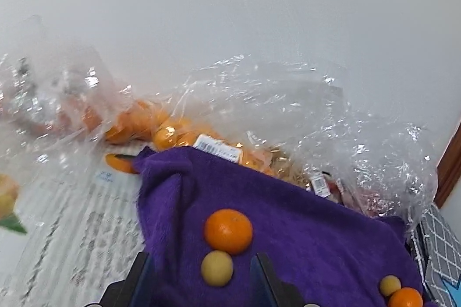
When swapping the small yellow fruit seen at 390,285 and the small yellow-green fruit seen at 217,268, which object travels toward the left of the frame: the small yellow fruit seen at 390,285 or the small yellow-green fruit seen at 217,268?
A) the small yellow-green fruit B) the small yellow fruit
B
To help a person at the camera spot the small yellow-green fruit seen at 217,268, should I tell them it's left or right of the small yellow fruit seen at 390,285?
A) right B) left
B
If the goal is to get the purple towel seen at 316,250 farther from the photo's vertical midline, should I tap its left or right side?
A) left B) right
A
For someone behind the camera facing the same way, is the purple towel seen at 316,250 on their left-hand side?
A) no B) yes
A
